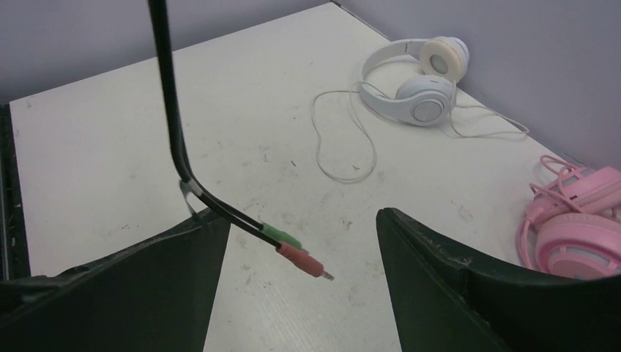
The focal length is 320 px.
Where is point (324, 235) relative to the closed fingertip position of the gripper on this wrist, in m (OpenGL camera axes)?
(0.023, -0.057, -0.254)

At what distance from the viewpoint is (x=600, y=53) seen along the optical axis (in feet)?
1.316

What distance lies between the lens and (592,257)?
302 millimetres

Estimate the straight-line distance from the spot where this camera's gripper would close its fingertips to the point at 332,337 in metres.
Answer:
0.237

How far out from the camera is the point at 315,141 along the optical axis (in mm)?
503

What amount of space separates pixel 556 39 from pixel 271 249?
1.579ft

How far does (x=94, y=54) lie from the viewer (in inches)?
24.07

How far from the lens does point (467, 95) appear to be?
57.2cm

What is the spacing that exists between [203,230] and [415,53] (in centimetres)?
61.5

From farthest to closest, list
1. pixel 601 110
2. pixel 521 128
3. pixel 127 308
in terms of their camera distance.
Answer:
pixel 521 128 > pixel 601 110 > pixel 127 308

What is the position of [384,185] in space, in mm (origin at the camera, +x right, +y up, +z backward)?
(108, -14, -451)

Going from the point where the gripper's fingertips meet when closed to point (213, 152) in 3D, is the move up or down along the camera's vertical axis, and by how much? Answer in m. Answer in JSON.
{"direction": "up", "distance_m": 0.054}

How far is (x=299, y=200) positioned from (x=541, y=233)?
0.941 feet

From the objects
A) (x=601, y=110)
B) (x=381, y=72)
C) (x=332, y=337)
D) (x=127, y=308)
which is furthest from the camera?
(x=381, y=72)

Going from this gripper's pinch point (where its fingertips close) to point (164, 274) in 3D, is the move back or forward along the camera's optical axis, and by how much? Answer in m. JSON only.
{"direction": "back", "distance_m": 0.064}

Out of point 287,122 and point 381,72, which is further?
point 381,72

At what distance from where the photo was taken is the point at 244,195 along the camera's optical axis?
0.439 m

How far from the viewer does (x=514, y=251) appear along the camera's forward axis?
0.391 metres

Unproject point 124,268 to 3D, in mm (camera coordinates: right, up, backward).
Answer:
(-44, -22, -76)

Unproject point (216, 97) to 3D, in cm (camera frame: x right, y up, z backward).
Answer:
(-16.3, 13.8, -56.5)

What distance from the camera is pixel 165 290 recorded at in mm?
86

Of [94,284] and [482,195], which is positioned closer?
[94,284]

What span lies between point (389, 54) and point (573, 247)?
446 mm

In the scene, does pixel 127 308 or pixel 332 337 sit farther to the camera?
pixel 332 337

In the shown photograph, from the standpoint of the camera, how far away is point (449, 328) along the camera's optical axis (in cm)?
7.8

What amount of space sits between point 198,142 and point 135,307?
1.494 ft

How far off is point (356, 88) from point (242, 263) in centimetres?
37.4
